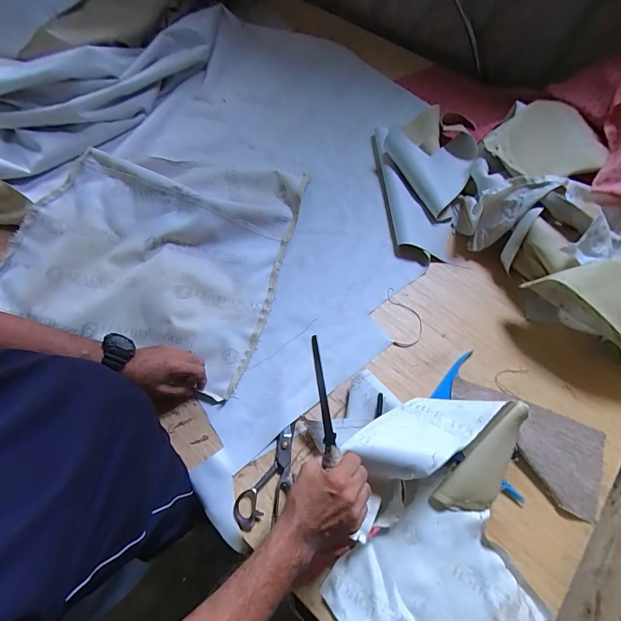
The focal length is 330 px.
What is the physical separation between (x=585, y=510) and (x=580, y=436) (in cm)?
11.5

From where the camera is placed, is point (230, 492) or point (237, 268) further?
point (237, 268)

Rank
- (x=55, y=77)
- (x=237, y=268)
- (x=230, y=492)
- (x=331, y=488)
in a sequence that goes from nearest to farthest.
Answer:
(x=331, y=488) → (x=230, y=492) → (x=237, y=268) → (x=55, y=77)

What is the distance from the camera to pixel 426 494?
1.707 feet

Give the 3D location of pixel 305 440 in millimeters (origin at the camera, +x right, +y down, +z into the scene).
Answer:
(-9, 222, 565)

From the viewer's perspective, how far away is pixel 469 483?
511 millimetres

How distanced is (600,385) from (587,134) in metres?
0.535

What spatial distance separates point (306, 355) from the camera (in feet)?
2.014

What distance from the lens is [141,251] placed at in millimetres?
689

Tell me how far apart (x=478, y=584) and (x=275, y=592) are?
1.057ft

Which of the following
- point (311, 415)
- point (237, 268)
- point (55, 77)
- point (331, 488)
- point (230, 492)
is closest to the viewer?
point (331, 488)

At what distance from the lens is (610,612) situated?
53.8 cm

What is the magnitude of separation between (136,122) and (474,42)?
38.25 inches

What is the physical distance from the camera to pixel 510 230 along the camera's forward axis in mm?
667

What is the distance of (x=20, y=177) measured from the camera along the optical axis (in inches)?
29.77

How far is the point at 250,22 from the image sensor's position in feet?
3.565

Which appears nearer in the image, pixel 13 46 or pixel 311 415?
pixel 311 415

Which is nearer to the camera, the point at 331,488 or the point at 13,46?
the point at 331,488

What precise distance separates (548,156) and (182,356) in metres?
0.861

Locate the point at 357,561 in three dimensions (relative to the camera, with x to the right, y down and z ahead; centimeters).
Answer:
(6.9, 37.3, 48.8)

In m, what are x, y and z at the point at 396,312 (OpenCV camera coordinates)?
(0.172, 0.004, 0.668)

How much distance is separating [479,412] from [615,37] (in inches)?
41.86

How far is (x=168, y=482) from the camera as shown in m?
0.485
